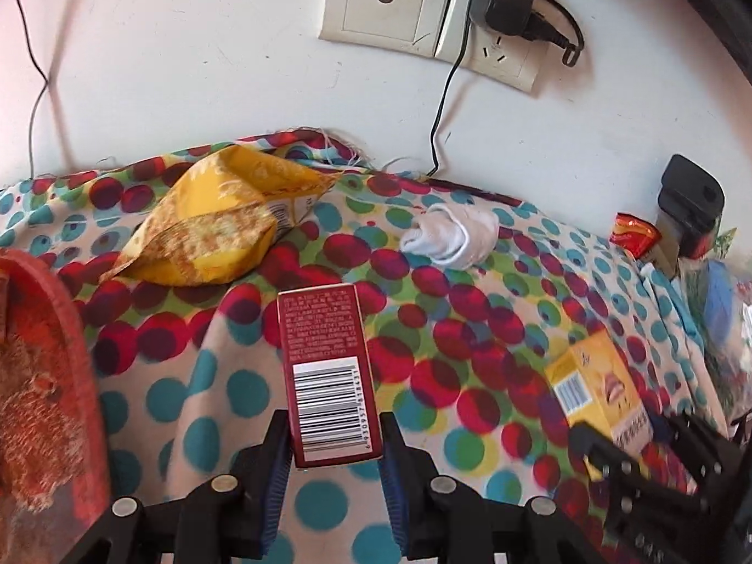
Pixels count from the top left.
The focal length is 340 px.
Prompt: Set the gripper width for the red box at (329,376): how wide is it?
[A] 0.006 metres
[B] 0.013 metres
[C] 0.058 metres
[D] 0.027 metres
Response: [D]

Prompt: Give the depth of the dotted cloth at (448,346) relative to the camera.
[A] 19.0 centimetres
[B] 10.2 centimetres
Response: [A]

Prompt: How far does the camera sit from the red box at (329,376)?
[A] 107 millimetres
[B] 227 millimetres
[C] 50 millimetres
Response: [A]

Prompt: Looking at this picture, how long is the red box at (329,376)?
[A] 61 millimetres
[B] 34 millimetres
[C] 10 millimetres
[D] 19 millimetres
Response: [A]

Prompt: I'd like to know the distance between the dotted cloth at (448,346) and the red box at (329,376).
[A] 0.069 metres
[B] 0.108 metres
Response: [B]

